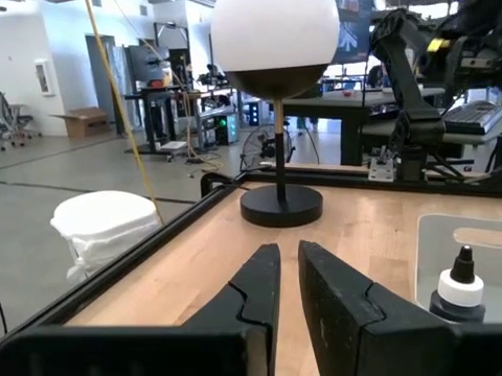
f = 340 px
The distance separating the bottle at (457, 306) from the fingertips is 0.19 metres.
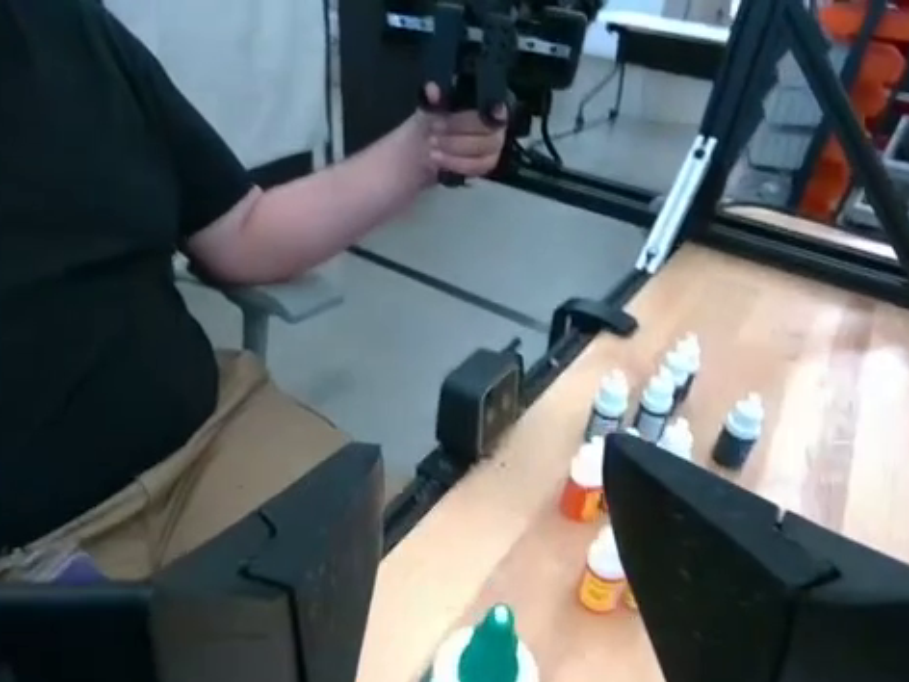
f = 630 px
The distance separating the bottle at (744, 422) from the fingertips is 0.30 metres.
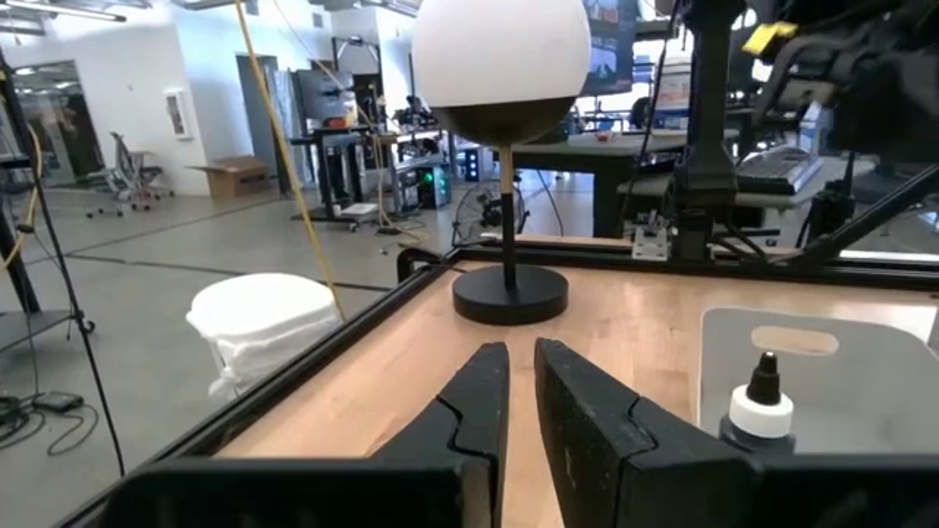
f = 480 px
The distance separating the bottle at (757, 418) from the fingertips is 0.19 metres.
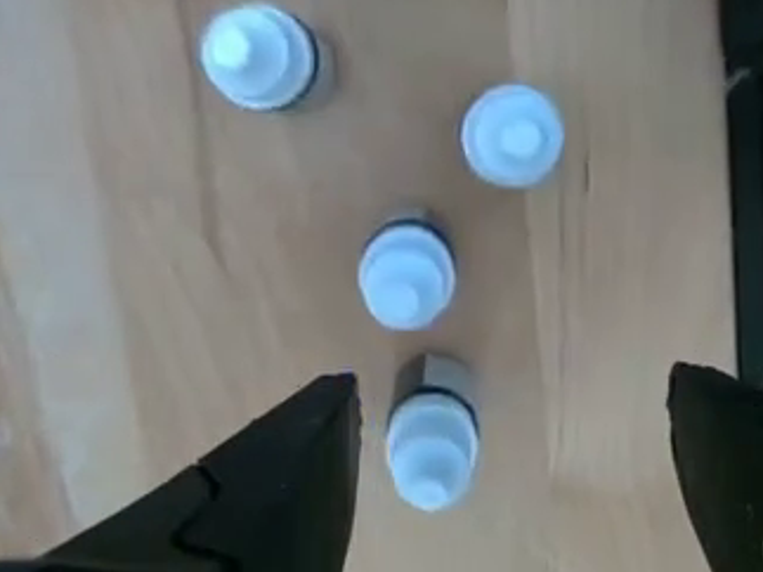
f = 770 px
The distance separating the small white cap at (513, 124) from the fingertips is 0.04 metres.
